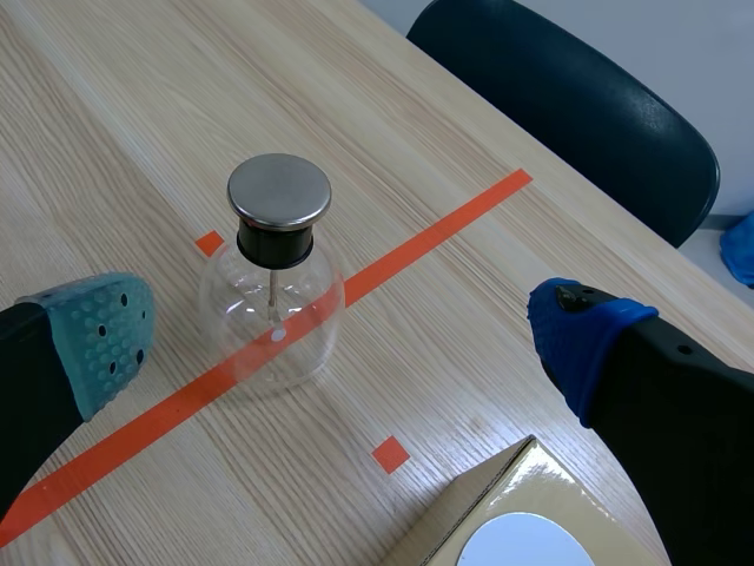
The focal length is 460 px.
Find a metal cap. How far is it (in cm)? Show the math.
Pixel: (278, 191)
Edges: (227, 192), (330, 192)
Apparent size = 330 - 227 = 103 px
Real size ~ 4.8 cm
Distance = focal length * real size / apparent size = 460 * 4.8 / 103 = 21.4 cm
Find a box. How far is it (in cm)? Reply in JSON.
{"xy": [524, 480], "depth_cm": 21.8}
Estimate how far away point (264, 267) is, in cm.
24.1
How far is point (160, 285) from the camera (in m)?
0.347
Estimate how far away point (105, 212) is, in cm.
37.2
